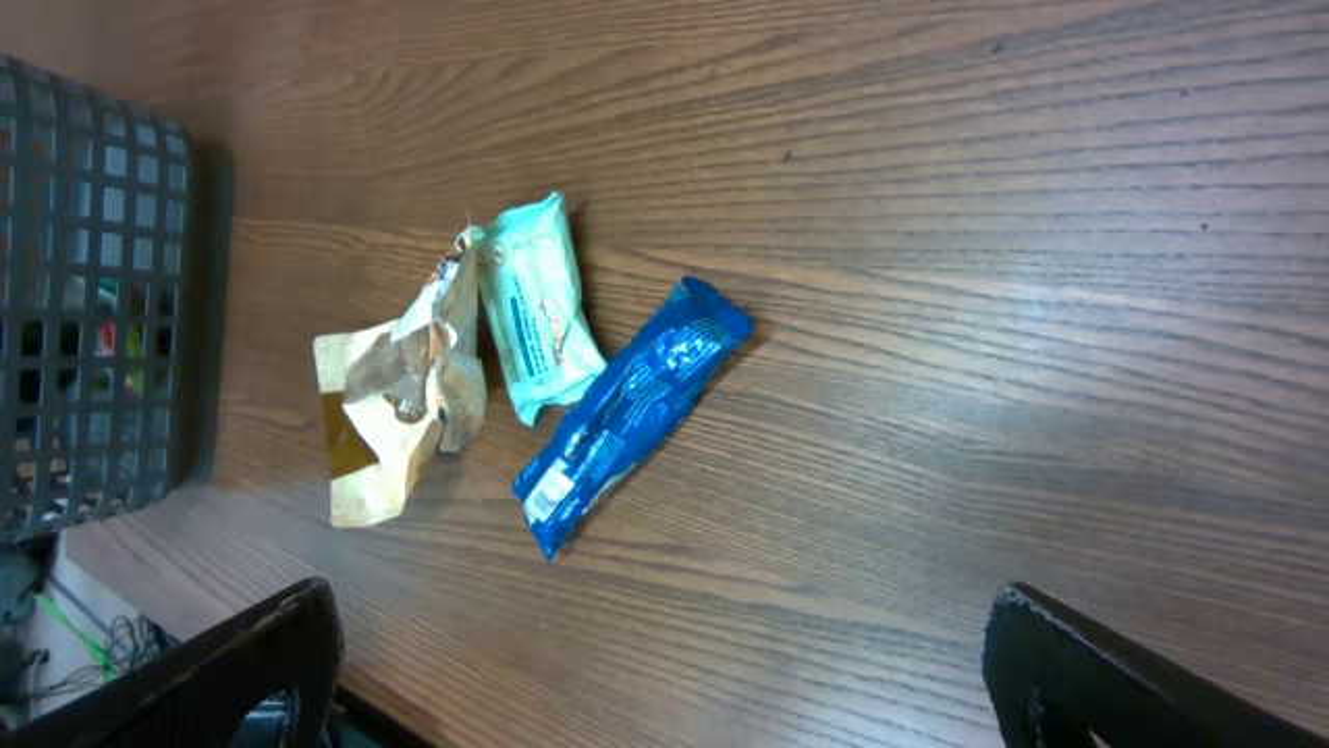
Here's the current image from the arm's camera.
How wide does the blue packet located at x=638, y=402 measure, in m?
0.047 m

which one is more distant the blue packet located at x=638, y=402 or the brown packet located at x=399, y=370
The brown packet

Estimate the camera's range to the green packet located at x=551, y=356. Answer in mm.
401 mm

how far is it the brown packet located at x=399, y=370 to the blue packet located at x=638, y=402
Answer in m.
0.163 m

